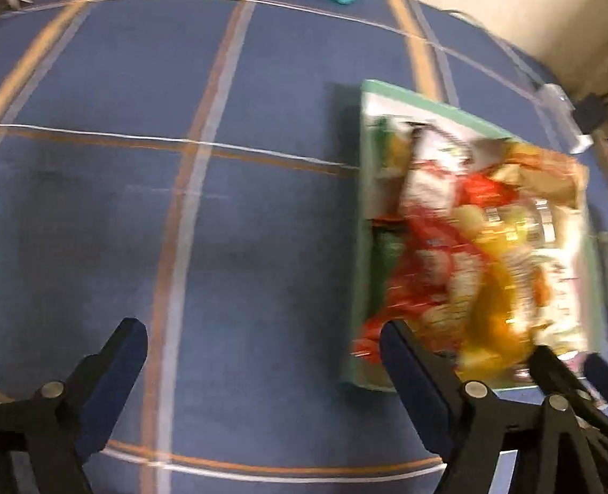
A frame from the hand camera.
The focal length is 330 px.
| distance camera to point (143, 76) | 236 millimetres |
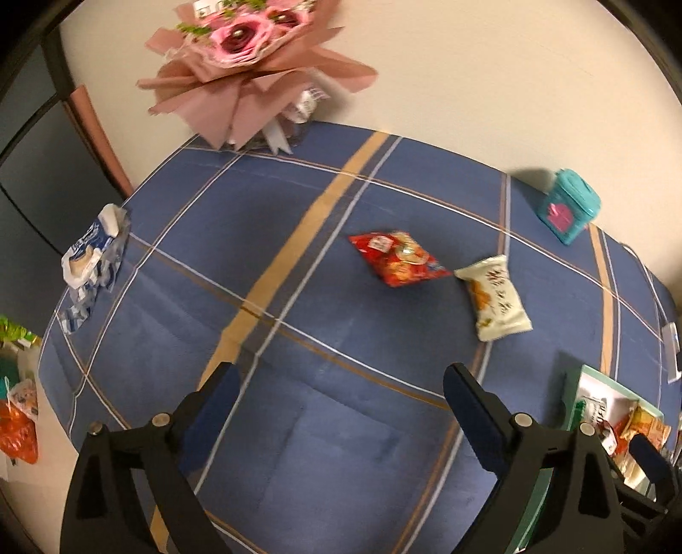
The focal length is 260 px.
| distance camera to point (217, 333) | 245 millimetres |
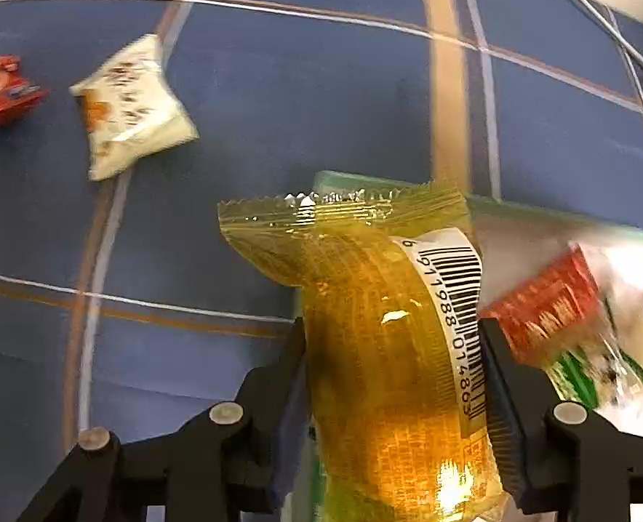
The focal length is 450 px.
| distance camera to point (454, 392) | 94 millimetres |
